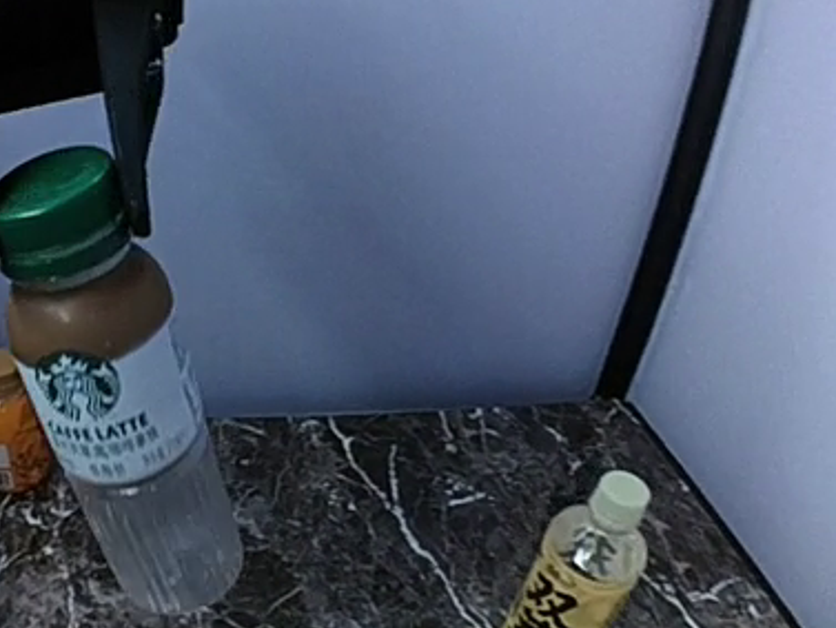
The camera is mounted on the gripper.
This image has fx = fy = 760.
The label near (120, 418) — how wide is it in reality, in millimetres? The label near (120, 418): about 47mm.
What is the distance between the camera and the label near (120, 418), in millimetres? I'd say 210mm.
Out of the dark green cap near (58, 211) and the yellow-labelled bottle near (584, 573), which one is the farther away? The yellow-labelled bottle lies farther out.
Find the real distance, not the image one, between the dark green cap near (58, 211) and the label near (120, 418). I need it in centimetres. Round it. Around 6cm, point to point.
